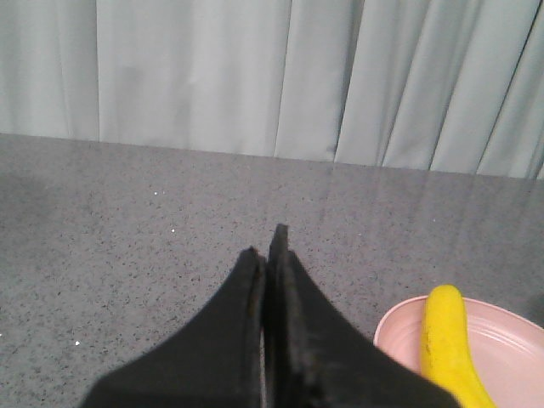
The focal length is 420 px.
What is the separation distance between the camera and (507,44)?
0.713 metres

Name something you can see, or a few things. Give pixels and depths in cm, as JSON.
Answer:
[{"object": "banana", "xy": [446, 340], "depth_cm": 34.7}]

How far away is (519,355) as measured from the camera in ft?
1.273

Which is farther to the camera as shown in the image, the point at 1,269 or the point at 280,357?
the point at 1,269

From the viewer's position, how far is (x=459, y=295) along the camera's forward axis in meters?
0.394

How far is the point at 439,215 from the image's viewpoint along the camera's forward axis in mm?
647

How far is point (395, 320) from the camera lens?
39.4 centimetres

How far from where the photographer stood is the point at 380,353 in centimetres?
6.5

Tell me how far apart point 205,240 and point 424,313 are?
263 mm

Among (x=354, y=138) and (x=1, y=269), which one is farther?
(x=354, y=138)

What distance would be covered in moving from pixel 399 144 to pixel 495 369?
0.484 m

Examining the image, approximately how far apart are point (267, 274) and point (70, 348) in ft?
1.030

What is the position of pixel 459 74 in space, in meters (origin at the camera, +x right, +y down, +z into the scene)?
(0.334, -0.198, 0.752)

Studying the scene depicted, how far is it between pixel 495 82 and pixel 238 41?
1.501 feet

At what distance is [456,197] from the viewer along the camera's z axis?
2.347 ft

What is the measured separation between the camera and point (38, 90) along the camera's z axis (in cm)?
71.6

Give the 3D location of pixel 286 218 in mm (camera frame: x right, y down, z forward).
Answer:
(20, 47, 586)
